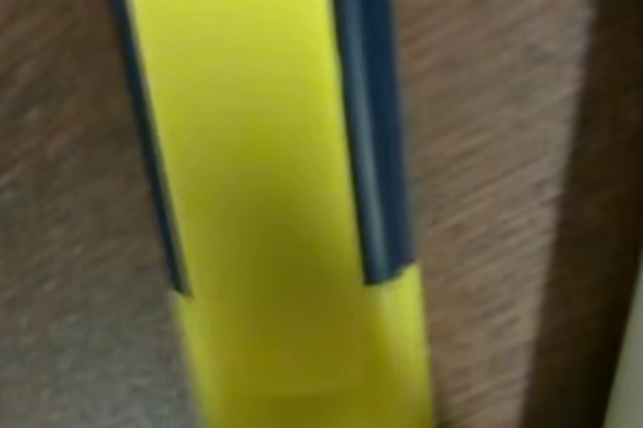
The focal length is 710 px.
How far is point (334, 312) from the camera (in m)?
0.066
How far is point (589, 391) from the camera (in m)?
0.085
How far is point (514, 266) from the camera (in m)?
0.079
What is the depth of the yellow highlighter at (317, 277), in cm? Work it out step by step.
Actual size ≈ 2.3 cm
Edges: (175, 293), (418, 266)
Apparent size = sqrt((418 - 175)^2 + (293 - 266)^2) = 244 px
Depth = focal length * actual size / apparent size = 710 * 2.3 / 244 = 6.7 cm
